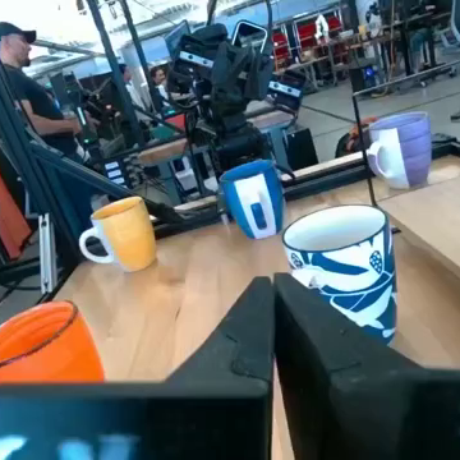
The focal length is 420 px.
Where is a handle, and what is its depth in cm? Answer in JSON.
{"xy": [102, 260], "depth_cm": 67.2}
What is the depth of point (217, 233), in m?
0.71
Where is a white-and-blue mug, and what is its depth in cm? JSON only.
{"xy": [352, 272], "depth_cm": 30.1}
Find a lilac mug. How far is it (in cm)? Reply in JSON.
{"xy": [400, 147], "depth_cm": 60.4}
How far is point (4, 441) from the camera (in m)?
0.04
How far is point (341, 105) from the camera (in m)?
3.61
